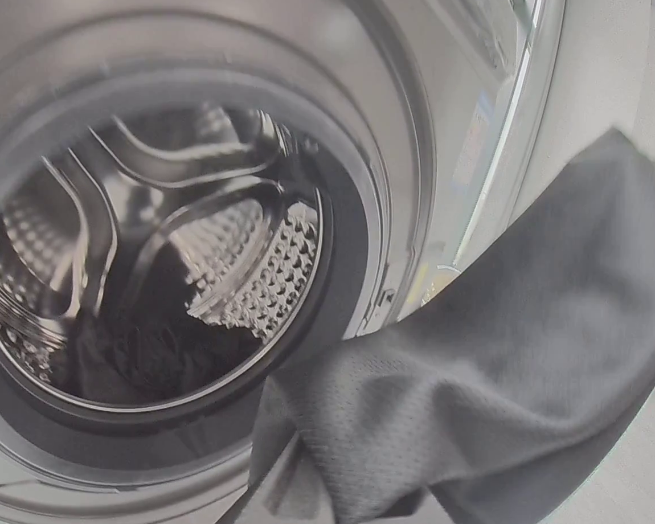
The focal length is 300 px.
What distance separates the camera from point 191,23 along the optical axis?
95 millimetres

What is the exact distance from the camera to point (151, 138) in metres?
0.329

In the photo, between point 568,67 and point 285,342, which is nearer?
point 285,342

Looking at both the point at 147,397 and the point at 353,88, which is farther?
the point at 147,397

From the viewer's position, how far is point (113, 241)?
0.351 m

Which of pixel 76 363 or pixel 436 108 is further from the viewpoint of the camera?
pixel 76 363

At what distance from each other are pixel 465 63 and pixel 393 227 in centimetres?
17.0

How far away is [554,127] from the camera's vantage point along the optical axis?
1644mm

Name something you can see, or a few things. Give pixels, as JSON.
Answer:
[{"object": "drum", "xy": [246, 258]}]

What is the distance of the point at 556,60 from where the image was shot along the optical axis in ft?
4.991

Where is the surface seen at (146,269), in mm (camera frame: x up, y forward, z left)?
(-13, 402, 271)

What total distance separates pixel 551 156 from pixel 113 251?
2.425 m

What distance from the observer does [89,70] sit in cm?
7.8

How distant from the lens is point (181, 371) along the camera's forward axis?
1.124 ft

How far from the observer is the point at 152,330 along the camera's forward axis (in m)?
0.375

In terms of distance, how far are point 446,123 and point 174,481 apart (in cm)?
41.0

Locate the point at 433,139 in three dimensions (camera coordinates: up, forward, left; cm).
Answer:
(10.9, 24.2, -9.4)

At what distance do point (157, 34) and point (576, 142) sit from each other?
2.454 m
